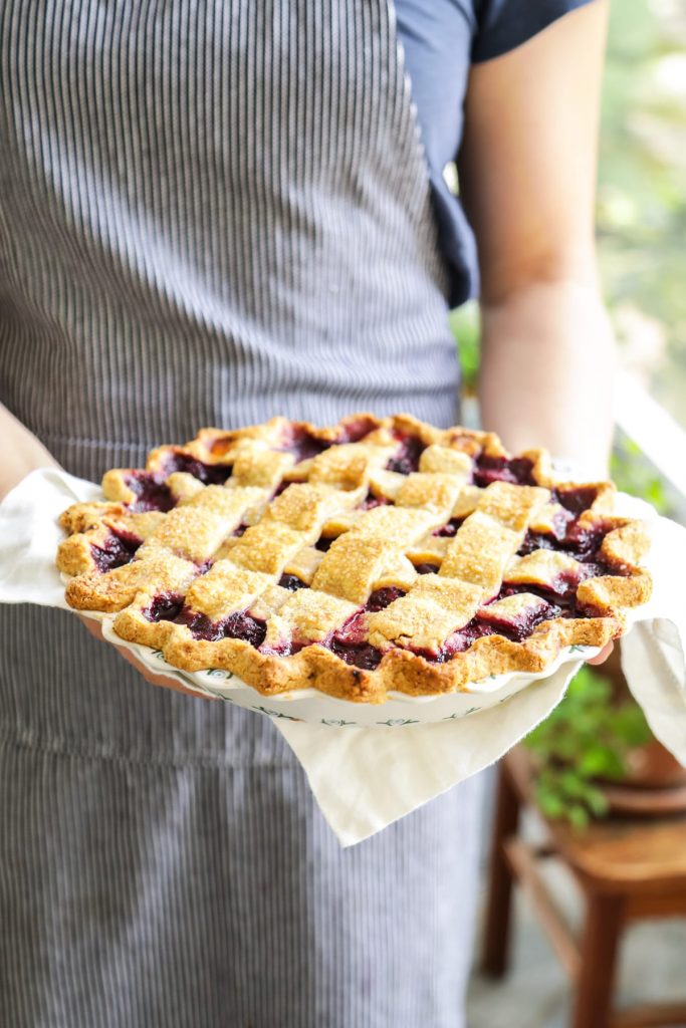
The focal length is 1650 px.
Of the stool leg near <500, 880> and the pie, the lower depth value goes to the pie.
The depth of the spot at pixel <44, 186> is 87.1 cm.
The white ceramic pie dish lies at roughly 72.9 cm from the camera.
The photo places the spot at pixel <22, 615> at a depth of 93.5 cm.
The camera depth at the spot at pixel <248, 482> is 85.7 cm.
